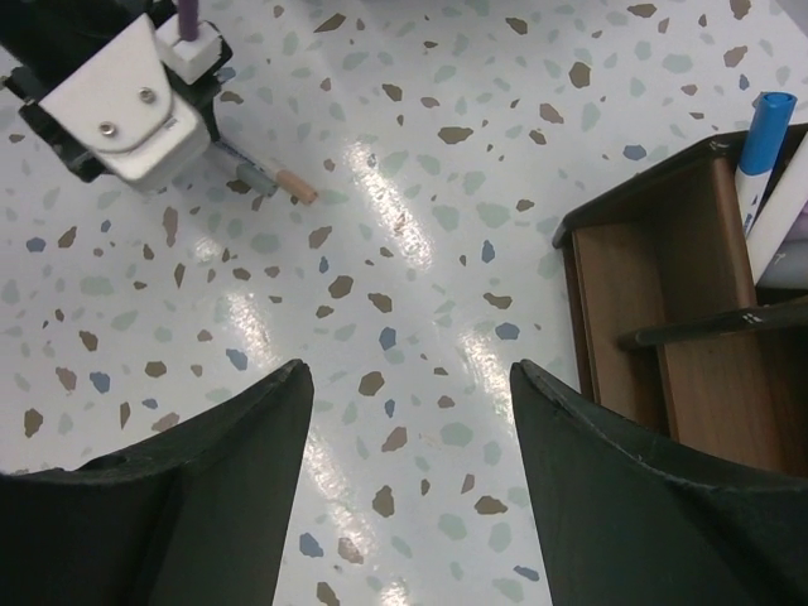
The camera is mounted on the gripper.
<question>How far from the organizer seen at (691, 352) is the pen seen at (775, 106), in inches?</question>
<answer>approximately 4.4 inches</answer>
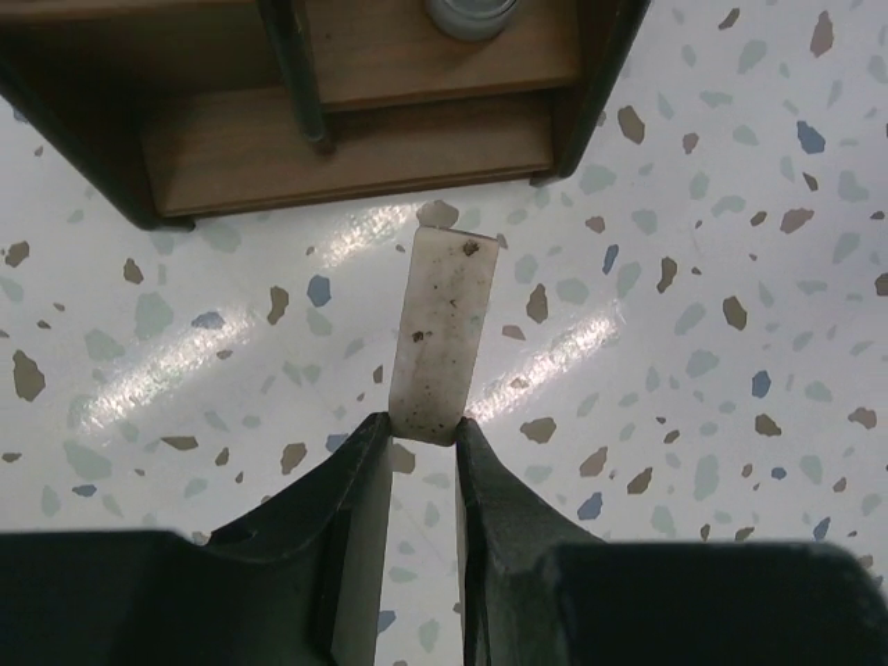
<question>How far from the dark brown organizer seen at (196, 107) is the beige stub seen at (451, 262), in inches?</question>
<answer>approximately 6.0 inches</answer>
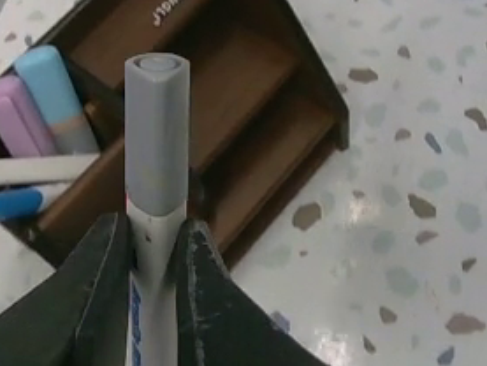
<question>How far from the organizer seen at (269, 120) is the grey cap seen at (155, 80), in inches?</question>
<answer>approximately 11.8 inches</answer>
